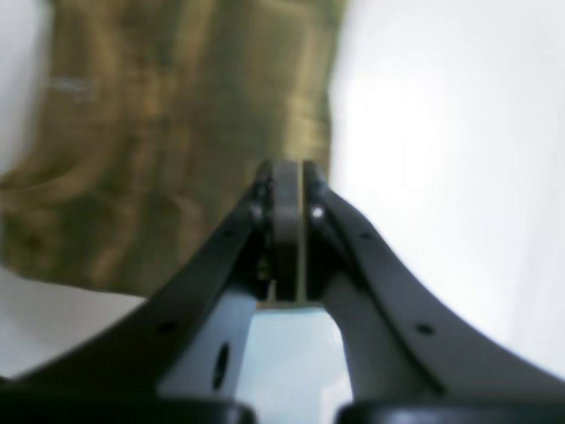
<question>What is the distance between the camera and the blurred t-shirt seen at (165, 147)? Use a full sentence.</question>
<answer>The blurred t-shirt seen at (165, 147) sits 213 millimeters from the camera.</answer>
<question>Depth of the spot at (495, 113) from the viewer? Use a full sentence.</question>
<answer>The camera is separated from the spot at (495, 113) by 216 millimeters.</answer>
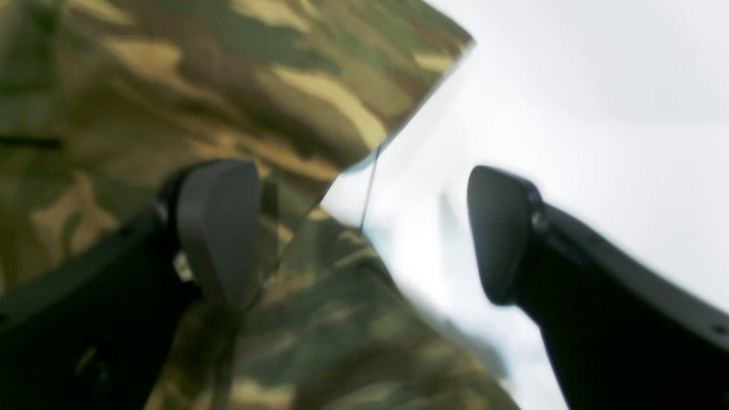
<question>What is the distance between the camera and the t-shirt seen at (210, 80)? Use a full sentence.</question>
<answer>The t-shirt seen at (210, 80) sits 160 millimeters from the camera.</answer>
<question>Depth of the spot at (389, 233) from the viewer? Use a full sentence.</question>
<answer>The camera is separated from the spot at (389, 233) by 174 millimeters.</answer>
